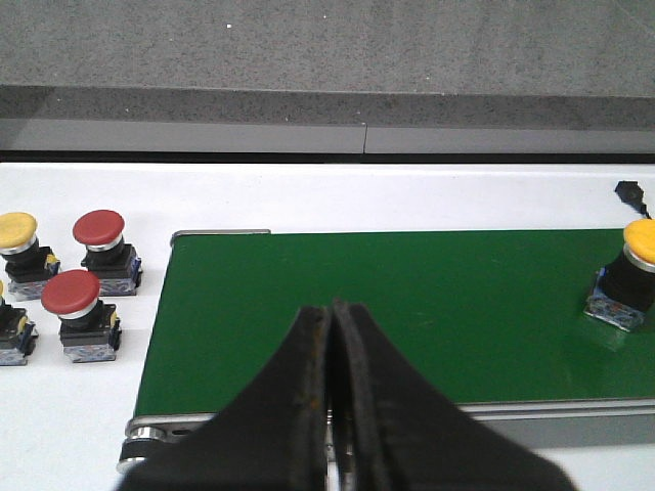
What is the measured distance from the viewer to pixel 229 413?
0.231 feet

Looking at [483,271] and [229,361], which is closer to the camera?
[229,361]

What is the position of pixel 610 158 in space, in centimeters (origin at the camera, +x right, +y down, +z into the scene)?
(34.0, -7.8, 61.0)

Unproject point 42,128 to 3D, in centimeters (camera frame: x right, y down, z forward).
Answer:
(-31.0, -10.3, 54.9)

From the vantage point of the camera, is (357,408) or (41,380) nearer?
(357,408)

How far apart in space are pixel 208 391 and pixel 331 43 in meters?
0.440

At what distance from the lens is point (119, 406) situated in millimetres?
370

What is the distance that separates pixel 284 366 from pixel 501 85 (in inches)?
20.69

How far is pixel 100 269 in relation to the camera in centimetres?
41.6

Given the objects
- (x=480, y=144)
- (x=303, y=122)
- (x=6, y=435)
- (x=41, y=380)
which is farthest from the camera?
(x=480, y=144)

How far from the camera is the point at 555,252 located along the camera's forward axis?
0.406 m

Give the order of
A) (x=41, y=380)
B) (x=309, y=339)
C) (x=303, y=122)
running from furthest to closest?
1. (x=303, y=122)
2. (x=41, y=380)
3. (x=309, y=339)

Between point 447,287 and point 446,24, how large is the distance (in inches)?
16.75

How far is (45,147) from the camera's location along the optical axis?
57.1 centimetres

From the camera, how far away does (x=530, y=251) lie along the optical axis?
0.405 metres

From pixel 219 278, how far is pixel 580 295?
0.881ft

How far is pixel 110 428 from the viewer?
358 mm

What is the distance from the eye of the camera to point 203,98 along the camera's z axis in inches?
20.60

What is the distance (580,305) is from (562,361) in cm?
5.5

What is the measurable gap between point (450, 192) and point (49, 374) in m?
0.417

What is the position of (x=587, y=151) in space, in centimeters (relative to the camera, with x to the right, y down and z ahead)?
(30.9, -8.5, 60.3)

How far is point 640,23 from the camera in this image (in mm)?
691

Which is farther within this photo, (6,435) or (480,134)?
(480,134)
